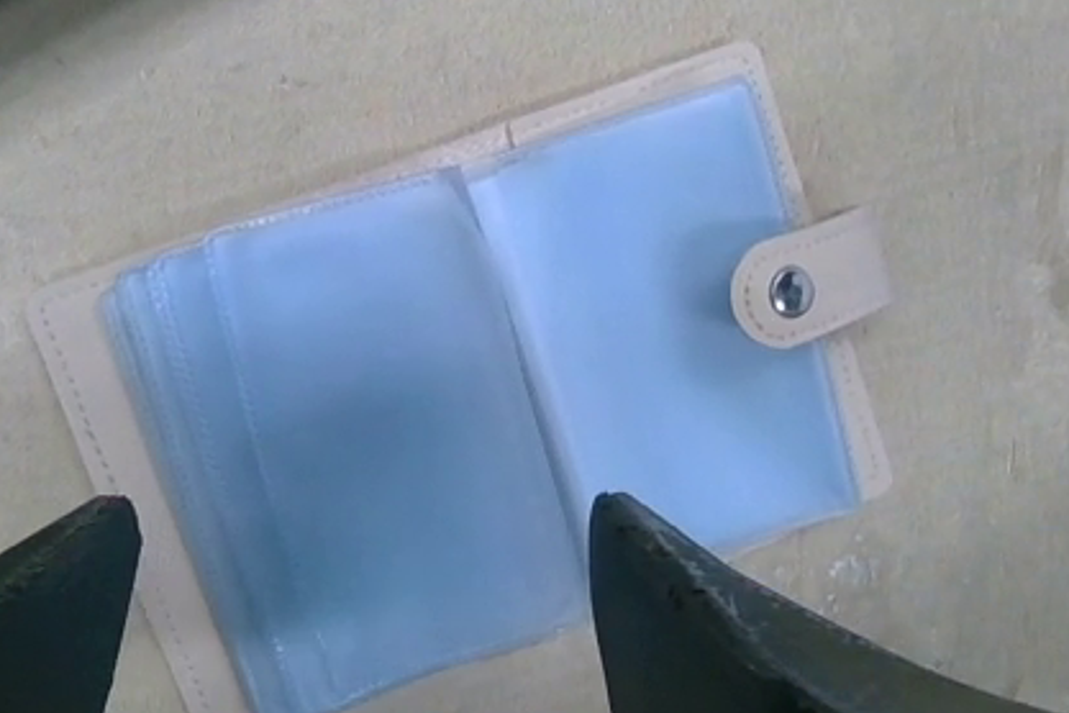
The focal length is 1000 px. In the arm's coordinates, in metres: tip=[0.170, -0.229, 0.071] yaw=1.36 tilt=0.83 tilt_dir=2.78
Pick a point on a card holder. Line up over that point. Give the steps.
Card holder: at (524, 291)
Where the gripper would land: (328, 469)
Error right in the picture ~ 0.040 m
Error up in the picture ~ 0.036 m
Picture right, in the arm's axes = (cos(yaw), sin(yaw)) = (cos(1.36), sin(1.36)) = (0.209, 0.978)
Picture up, in the arm's axes = (-sin(yaw), cos(yaw)) = (-0.978, 0.209)
Move = error right * picture right + error up * picture up = 0.040 * (0.209, 0.978) + 0.036 * (-0.978, 0.209) = (-0.027, 0.047) m
New position = tip + move = (0.170, -0.229) + (-0.027, 0.047) = (0.143, -0.182) m
Distance to move = sqrt((-0.027)**2 + 0.047**2) = 0.054 m
Already lined up (within 0.02 m)? 0.054 >= 0.02, so no
